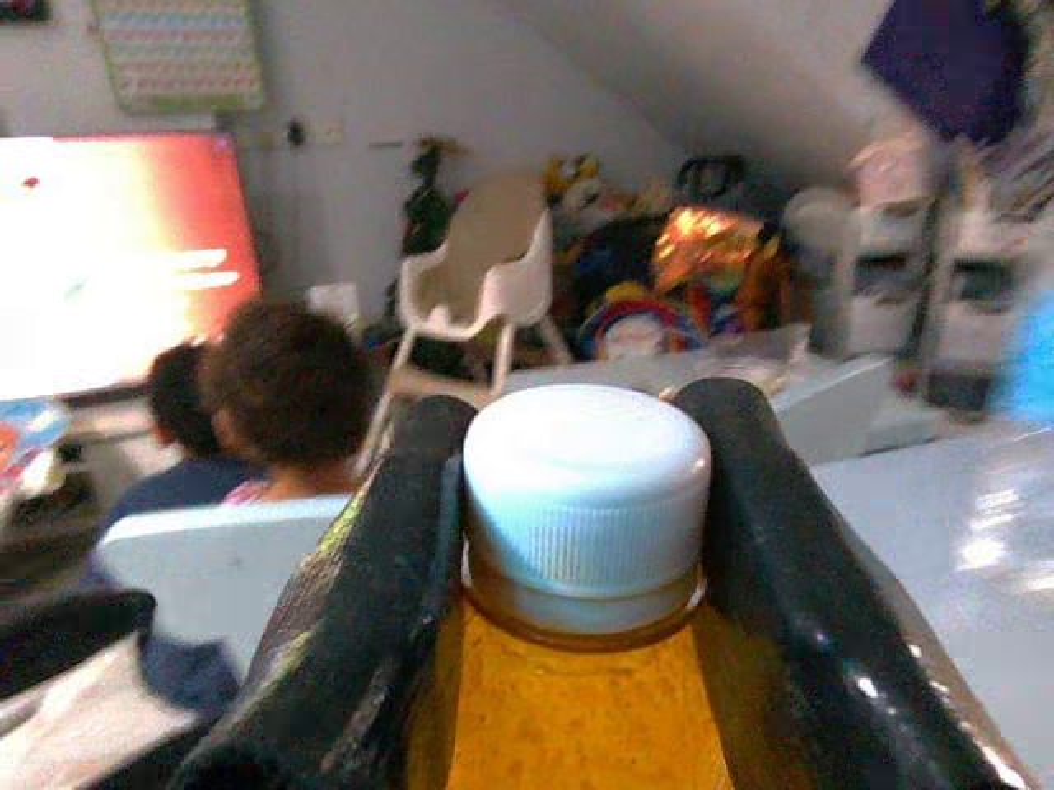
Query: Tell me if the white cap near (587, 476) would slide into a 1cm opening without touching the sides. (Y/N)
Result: N.
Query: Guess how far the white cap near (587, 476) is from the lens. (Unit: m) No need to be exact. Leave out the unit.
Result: 0.07
